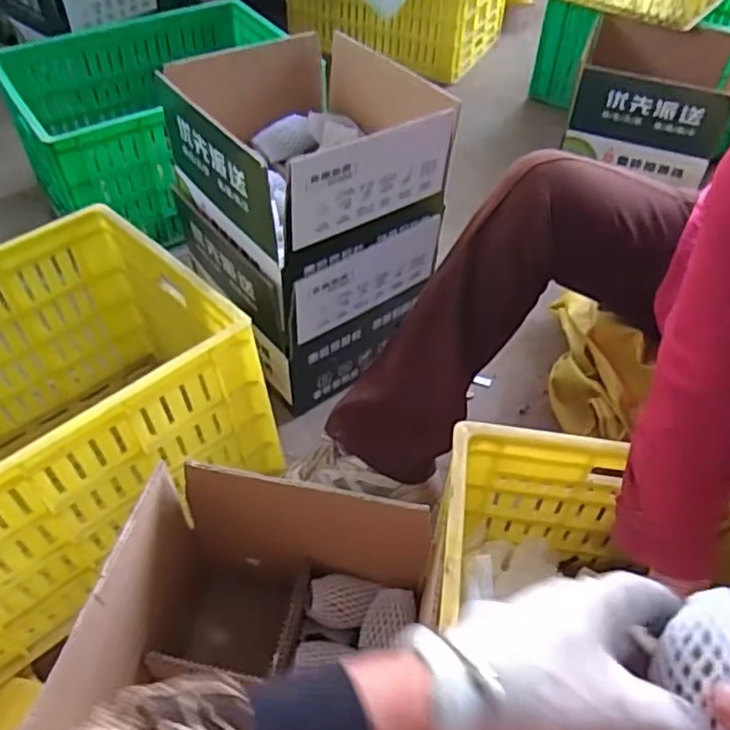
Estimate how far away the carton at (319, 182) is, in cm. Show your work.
Opposite edges: (165, 119), (458, 119)
Actual size: about 37.2 cm
Apparent size = 458 - 165 = 293 px
Focal length: about 650 px
Depth = focal length * actual size / apparent size = 650 * 37.2 / 293 = 82.5 cm
